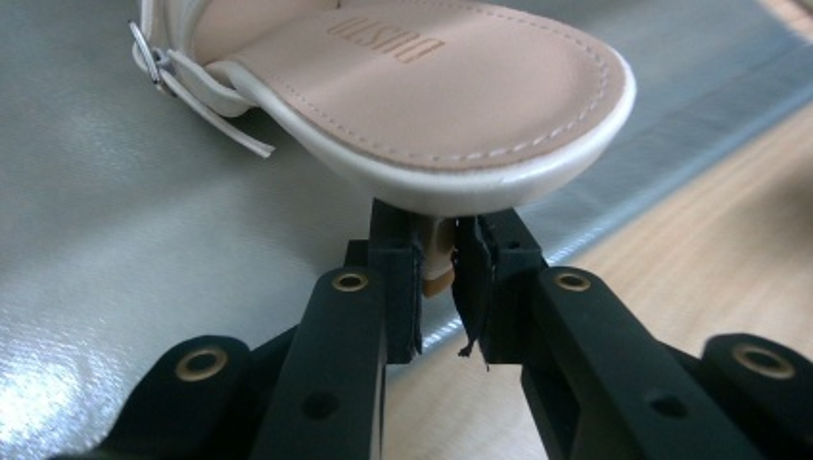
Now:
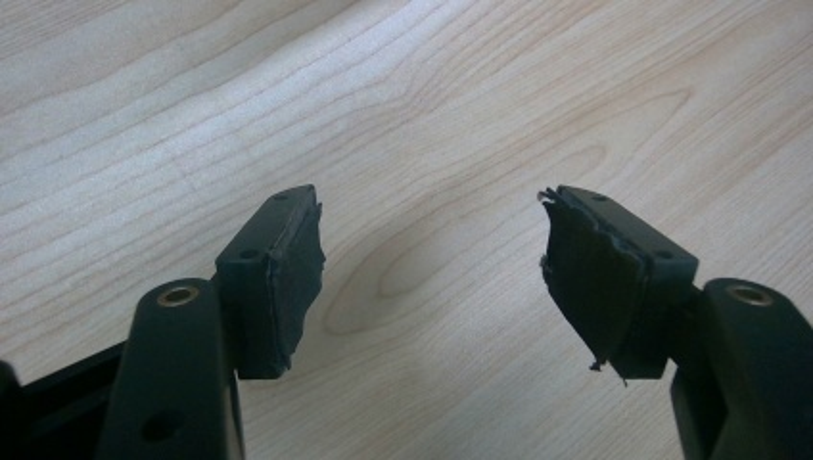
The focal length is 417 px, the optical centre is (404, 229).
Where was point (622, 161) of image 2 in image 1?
out of view
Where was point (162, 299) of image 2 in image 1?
on the gripper
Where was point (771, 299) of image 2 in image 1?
on the gripper
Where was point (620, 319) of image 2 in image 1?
on the gripper
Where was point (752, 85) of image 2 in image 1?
out of view
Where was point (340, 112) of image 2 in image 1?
out of view
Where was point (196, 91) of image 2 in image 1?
out of view
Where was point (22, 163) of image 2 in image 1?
out of view
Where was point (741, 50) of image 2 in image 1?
out of view
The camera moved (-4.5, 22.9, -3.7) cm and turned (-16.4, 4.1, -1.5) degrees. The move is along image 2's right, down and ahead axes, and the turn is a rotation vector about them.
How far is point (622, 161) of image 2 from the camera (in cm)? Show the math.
Same point in image 1: out of view, so can't triangulate
Depth by eye ≈ 16.4 cm
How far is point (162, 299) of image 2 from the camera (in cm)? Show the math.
Same point in image 1: it moves with the camera, so can't triangulate
Depth by eye ≈ 7.2 cm
